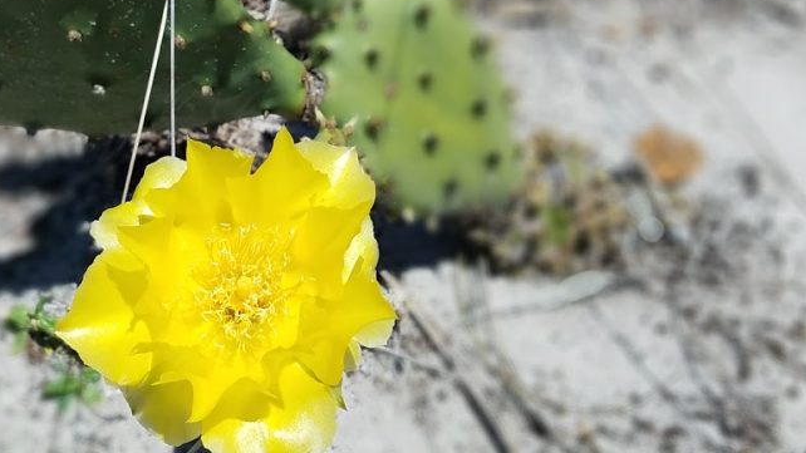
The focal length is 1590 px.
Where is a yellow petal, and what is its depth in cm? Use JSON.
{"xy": [106, 325], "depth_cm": 32.1}
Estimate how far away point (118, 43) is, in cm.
35.5
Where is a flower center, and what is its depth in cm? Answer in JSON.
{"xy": [241, 285], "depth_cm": 32.5}
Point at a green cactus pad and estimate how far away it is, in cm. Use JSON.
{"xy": [3, 13], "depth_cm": 35.0}
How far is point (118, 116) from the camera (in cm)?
37.1
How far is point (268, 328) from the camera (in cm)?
32.2
